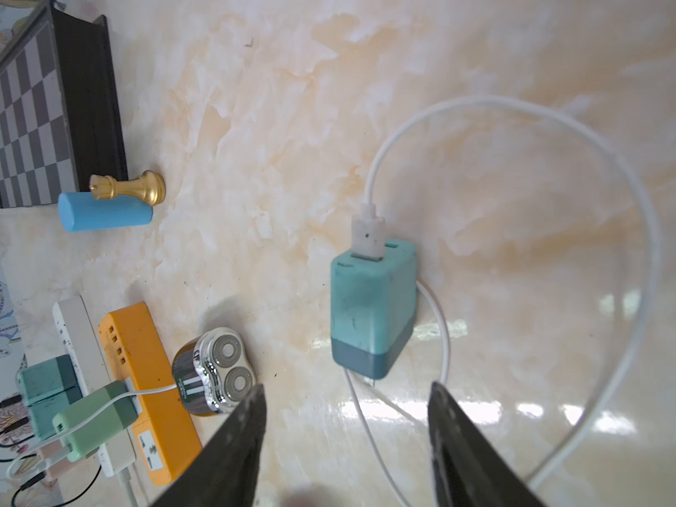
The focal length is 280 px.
Q: distance between the point at (634, 196) and the point at (600, 352)? In meters, please. Round it.
0.05 m
Work out how far the point at (527, 282) is from the point at (327, 156). In meters, please. Round it.
0.11 m
Of the point at (634, 196) and the point at (414, 448), which one is farther from the camera?
The point at (414, 448)
For this photo, is the point at (327, 156) or the point at (600, 352) closer to the camera?
The point at (600, 352)
Is the point at (321, 357) or the point at (672, 168) the nearer one?
The point at (672, 168)
How far away from the viewer does the point at (527, 282) sit? In meters, please. Round it.
0.11 m
Distance of the point at (672, 168) relative to the point at (321, 357)? In meters, please. Round it.
0.18 m
